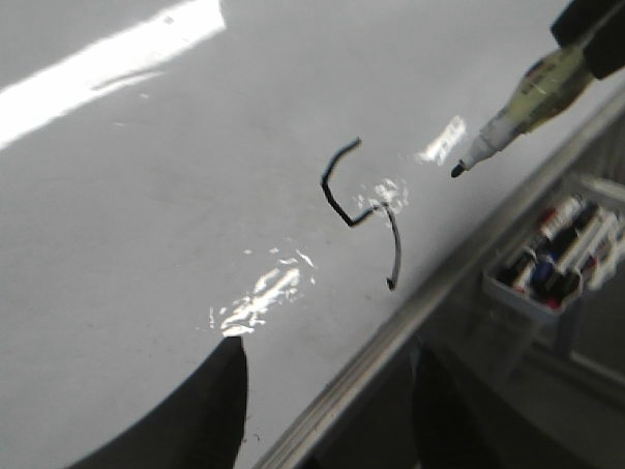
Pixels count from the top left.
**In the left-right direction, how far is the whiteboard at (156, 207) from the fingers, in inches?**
left 3.7 inches

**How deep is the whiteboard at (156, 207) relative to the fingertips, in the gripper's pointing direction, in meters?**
0.171 meters

